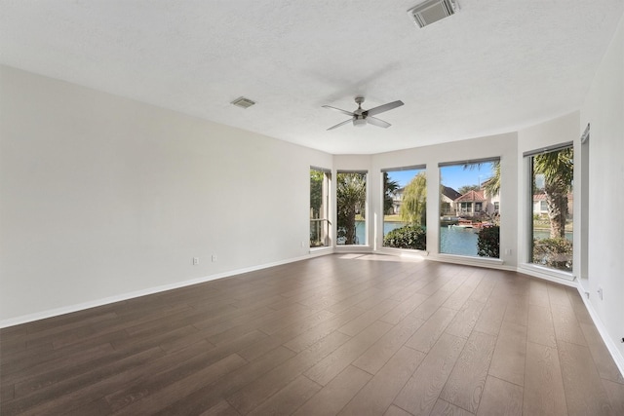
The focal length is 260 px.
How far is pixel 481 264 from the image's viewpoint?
547 cm

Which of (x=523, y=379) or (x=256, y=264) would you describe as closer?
(x=523, y=379)

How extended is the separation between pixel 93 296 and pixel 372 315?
3525 millimetres

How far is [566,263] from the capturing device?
4238mm

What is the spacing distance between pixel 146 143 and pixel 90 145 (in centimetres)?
65

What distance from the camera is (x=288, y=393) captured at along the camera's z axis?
5.77 feet

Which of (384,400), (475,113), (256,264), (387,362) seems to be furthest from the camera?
(256,264)

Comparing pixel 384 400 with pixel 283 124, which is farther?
pixel 283 124

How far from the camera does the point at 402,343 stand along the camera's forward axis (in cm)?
239

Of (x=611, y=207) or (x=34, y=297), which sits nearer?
(x=611, y=207)

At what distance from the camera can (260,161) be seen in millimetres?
5285

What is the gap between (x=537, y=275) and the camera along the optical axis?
4625 millimetres

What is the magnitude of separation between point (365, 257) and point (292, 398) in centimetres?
498

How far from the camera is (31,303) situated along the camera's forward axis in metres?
2.87

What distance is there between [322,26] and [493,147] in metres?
4.87

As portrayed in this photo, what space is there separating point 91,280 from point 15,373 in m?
1.41

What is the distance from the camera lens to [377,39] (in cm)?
230

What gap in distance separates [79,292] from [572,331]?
5.59 m

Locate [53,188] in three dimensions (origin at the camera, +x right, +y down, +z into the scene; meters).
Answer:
(-3.04, -0.23, 3.00)

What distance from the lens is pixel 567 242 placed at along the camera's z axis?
4.19 metres

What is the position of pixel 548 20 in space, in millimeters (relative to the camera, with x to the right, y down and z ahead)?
(1912, -1514, 2068)

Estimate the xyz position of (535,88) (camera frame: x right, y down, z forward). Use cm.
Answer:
(280, -150, 321)

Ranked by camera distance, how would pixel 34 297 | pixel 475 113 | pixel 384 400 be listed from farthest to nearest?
1. pixel 475 113
2. pixel 34 297
3. pixel 384 400
